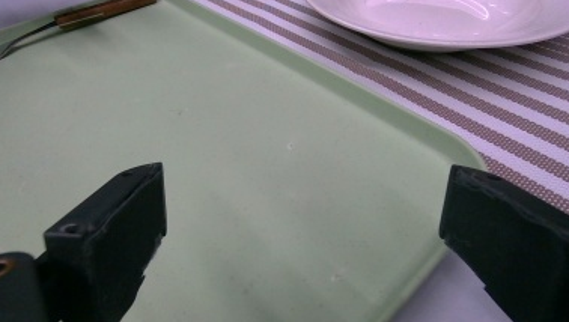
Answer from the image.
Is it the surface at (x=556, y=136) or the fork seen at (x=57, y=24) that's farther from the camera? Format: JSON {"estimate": "fork seen at (x=57, y=24)"}
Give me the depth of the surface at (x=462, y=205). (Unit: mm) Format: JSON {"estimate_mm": 90}
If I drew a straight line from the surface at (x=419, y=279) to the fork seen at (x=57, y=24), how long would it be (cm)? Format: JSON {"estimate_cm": 35.4}
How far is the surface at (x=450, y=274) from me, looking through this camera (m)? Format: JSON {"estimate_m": 0.138}
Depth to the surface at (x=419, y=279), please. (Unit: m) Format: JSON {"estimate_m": 0.129}
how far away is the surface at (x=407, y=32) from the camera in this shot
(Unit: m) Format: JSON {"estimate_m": 0.259}
